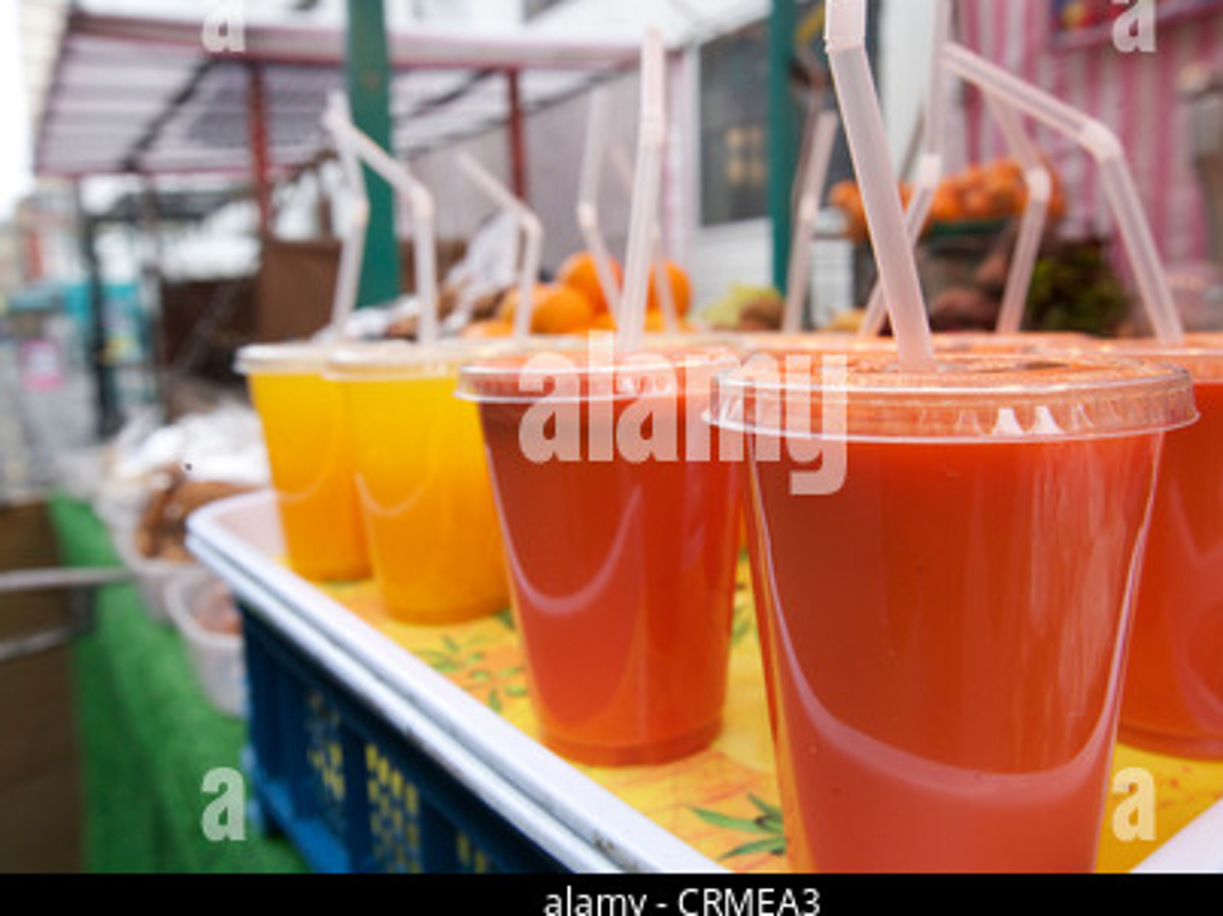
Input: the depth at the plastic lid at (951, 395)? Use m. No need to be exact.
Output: 0.27
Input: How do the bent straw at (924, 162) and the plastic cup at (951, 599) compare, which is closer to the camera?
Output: plastic cup
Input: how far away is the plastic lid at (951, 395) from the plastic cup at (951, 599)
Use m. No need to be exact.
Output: 0.04
